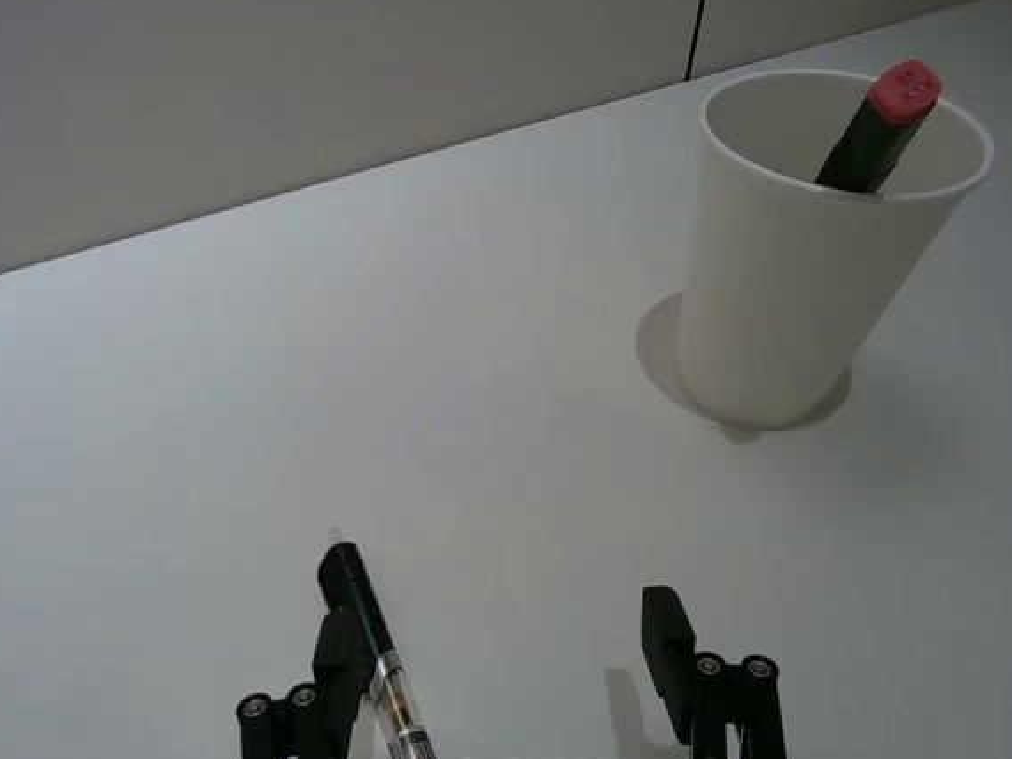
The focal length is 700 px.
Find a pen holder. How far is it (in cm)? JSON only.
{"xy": [780, 279], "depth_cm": 22.3}
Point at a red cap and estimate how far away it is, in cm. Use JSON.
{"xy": [908, 89], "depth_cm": 16.3}
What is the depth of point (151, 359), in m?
0.31
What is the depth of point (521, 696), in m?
0.21
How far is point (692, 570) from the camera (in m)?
0.24
